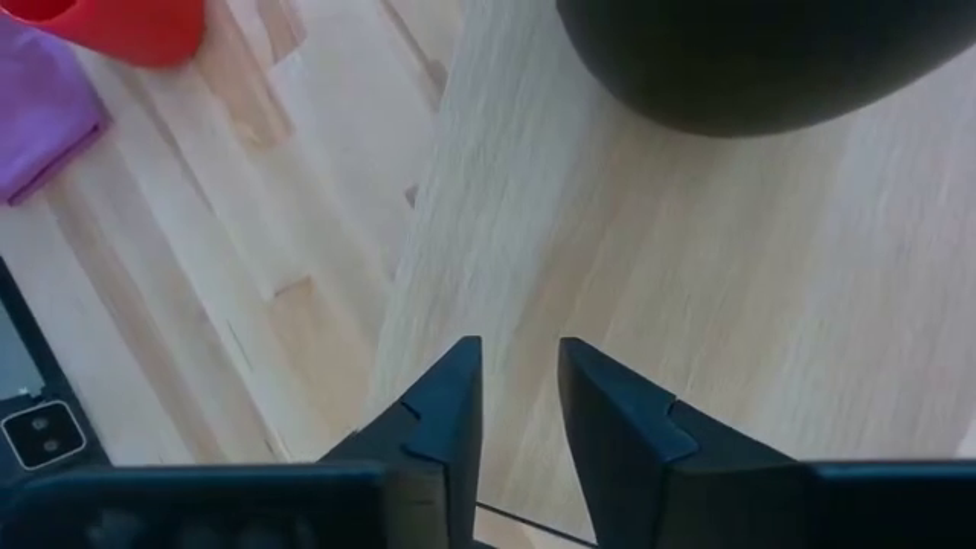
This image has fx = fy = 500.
Quick check: is the dark mug at pixel [748, 63] left or right of the hand in the frame? Answer in JSON.
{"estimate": "right"}
Judging by the photo, is the shelf board at pixel [732, 305] left of the gripper fingertips or right of them? Answer in JSON.
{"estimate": "right"}
To head to the dark mug at pixel [748, 63], should the shelf board at pixel [732, 305] move down or up in the image? Answer in JSON.
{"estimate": "up"}
which direction in depth does the dark mug at pixel [748, 63] travel to get to the shelf board at pixel [732, 305]: farther from the camera or closer to it? Answer in JSON.
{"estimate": "farther"}
